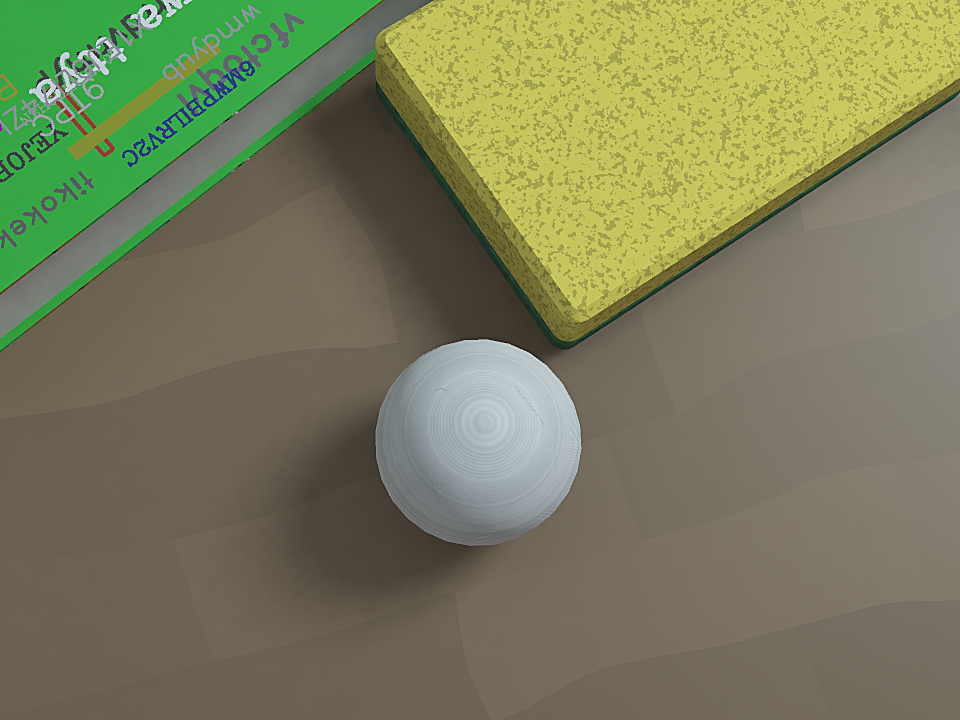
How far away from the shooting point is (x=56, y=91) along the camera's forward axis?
10.98 inches

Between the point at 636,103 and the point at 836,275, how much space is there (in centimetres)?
6.1

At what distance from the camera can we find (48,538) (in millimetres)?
284

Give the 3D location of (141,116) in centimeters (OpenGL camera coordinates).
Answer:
(-6.7, 4.8, -27.9)

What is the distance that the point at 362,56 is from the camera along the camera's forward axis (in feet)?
1.020

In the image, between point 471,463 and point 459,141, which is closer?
point 471,463

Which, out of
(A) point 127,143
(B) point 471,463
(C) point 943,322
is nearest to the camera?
(B) point 471,463

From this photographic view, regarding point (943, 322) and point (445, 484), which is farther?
point (943, 322)

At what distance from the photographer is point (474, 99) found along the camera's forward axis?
0.935 feet

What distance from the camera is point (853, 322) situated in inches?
12.04

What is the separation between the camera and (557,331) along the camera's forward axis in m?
0.289

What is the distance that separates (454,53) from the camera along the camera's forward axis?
0.941 feet

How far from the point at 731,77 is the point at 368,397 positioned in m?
0.100

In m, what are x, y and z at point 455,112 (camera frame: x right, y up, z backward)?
(-0.005, 0.050, -0.284)

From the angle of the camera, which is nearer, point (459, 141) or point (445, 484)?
point (445, 484)

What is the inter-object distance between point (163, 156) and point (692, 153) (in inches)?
4.14

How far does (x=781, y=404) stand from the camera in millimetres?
301

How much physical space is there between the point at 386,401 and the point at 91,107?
8.3 centimetres

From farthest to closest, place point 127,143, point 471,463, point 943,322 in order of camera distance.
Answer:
1. point 943,322
2. point 127,143
3. point 471,463

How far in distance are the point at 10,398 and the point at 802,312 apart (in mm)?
168

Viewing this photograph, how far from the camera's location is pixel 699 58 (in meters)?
0.290

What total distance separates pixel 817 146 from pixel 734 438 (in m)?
0.063

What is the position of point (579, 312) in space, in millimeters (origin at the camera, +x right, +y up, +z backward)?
(19, 9, -276)
